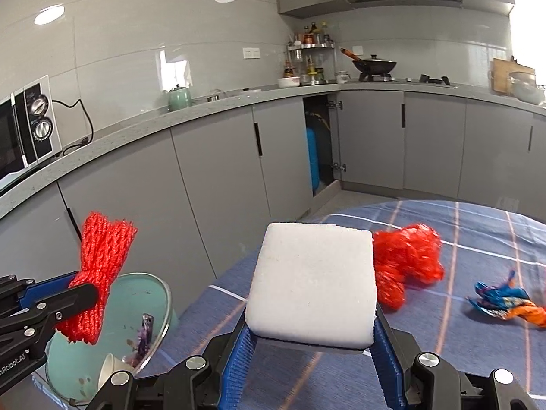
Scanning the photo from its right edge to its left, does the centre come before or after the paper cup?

before

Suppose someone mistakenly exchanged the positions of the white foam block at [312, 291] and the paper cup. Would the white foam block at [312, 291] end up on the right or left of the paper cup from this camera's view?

left

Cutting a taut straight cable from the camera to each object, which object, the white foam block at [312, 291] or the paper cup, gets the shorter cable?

the white foam block

